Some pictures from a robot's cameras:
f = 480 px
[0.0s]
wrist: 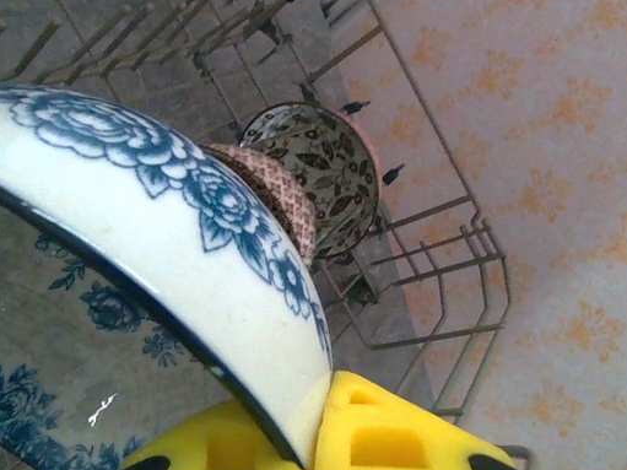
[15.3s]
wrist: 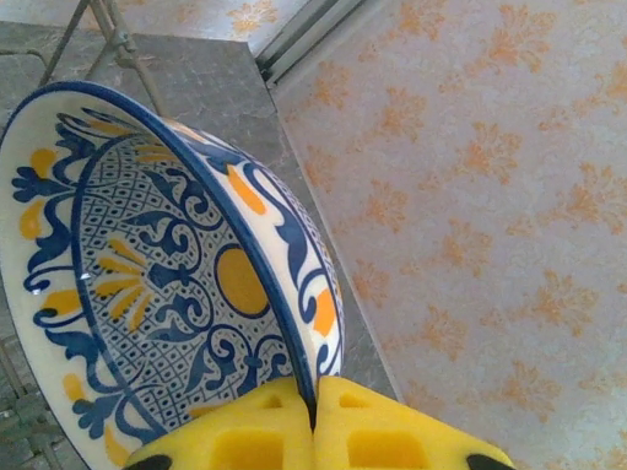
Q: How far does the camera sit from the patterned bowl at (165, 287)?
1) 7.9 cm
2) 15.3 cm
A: 2
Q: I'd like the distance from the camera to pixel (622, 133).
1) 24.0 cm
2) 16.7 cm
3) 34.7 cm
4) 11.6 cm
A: 3
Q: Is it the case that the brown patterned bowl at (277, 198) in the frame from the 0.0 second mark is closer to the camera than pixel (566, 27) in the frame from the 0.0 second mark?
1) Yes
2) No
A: 1
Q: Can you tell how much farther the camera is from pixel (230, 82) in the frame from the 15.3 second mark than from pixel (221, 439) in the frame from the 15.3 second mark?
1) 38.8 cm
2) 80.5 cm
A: 1
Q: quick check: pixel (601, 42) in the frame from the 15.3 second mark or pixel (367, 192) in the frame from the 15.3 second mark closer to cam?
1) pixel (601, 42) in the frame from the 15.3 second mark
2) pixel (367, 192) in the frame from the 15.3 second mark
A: 1
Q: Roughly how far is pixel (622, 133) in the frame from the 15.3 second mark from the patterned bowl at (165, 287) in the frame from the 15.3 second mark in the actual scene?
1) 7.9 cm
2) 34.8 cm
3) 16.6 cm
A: 2
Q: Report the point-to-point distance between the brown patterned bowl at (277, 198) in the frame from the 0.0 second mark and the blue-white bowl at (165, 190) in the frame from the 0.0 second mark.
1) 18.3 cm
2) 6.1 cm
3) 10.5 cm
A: 1
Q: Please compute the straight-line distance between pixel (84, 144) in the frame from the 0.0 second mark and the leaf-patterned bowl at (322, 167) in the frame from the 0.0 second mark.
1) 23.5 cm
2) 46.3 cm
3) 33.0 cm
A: 3
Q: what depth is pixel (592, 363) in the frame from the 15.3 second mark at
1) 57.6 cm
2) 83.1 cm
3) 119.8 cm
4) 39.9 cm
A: 4
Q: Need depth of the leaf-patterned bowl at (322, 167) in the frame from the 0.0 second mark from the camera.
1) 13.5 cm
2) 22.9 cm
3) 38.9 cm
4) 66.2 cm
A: 3
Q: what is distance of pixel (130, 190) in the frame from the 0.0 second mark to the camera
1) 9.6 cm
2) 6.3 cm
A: 2
